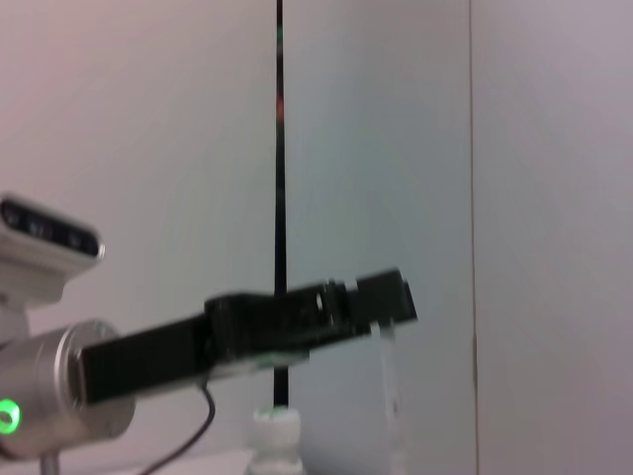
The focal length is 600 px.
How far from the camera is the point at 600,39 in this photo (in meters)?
0.486

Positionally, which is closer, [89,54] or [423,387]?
[423,387]

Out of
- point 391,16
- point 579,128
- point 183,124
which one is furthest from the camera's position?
point 183,124

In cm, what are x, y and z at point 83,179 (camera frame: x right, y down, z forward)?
(-30.5, -7.5, 76.9)

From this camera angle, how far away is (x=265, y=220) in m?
0.921

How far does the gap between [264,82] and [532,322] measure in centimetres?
56.9

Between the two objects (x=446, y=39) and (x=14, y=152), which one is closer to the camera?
(x=446, y=39)

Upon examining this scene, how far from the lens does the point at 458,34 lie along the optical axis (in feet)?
2.045

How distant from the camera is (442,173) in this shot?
639 mm

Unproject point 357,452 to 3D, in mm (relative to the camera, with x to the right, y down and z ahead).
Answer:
(43, 270, 761)

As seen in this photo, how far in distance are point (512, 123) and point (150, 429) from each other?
2.000 ft

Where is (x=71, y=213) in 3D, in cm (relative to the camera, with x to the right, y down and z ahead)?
(-31.6, -3.2, 76.0)

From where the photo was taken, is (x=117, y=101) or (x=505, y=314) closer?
(x=505, y=314)

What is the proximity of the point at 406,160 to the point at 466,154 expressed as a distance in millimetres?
94

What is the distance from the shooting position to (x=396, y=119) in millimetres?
708

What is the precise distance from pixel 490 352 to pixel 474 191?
0.158m

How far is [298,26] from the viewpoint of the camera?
90.2cm

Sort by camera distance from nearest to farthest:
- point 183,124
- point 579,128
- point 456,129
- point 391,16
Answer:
point 579,128 → point 456,129 → point 391,16 → point 183,124

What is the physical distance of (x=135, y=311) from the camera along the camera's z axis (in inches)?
31.76

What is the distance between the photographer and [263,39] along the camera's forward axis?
0.922 m

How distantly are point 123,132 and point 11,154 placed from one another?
0.449 ft

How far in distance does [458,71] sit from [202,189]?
15.99 inches

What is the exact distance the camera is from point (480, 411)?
23.07 inches
